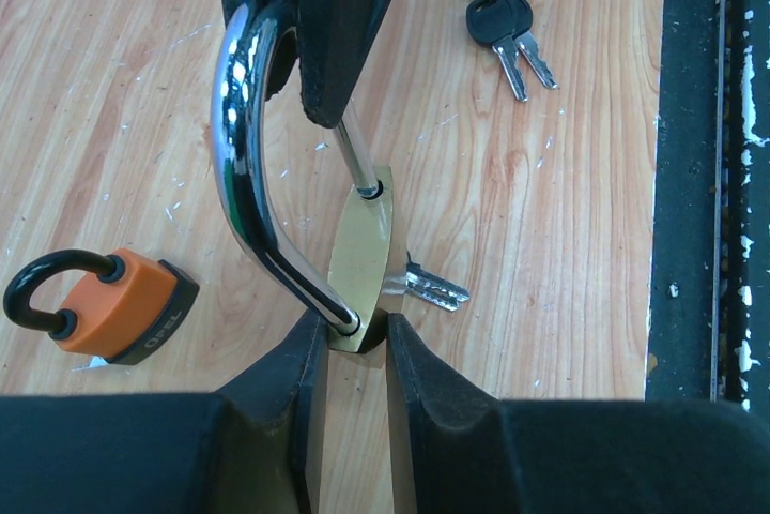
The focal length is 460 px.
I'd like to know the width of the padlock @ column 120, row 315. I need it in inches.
1.6 in
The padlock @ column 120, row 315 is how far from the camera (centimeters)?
17.1 cm
